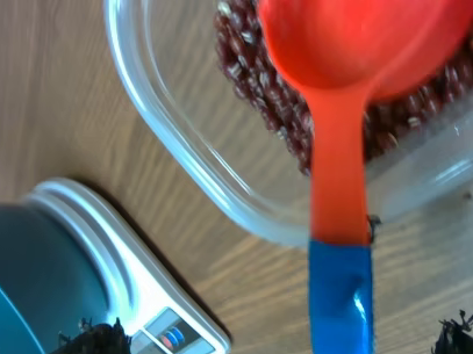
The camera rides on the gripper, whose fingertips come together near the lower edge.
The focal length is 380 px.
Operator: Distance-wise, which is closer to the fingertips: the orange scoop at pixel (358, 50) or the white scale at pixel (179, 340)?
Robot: The orange scoop.
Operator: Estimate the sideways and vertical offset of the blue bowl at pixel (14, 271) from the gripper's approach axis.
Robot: Left by 178 millimeters, down by 69 millimeters.
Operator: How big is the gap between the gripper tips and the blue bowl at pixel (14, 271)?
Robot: 232 millimeters.
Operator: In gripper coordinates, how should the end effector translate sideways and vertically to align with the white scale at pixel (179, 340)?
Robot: Left by 92 millimeters, down by 171 millimeters.
